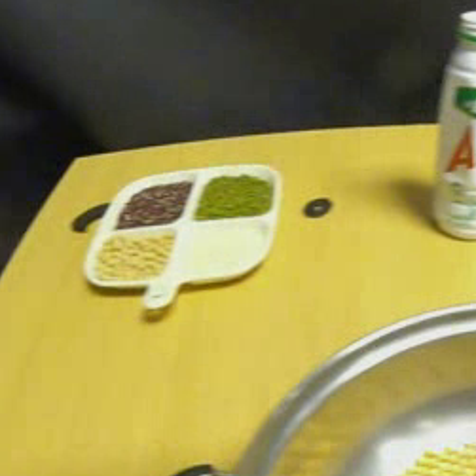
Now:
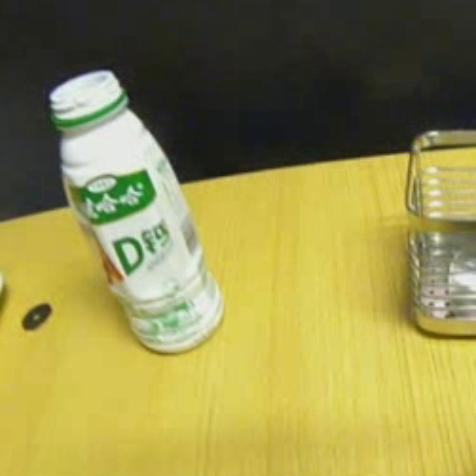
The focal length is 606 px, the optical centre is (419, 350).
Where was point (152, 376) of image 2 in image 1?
[454, 256]
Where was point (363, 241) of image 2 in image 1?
out of view
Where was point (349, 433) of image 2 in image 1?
out of view
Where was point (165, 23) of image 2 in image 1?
out of view
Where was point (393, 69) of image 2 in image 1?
out of view
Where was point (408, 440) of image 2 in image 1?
out of view
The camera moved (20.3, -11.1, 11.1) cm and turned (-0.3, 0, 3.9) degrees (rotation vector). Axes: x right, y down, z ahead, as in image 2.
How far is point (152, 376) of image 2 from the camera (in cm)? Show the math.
Same point in image 1: (454, 256)
Lens distortion: too large to triangulate
Depth ≈ 37.5 cm
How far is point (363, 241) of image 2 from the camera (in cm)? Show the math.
Same point in image 1: out of view, so can't triangulate
Depth ≈ 45.7 cm
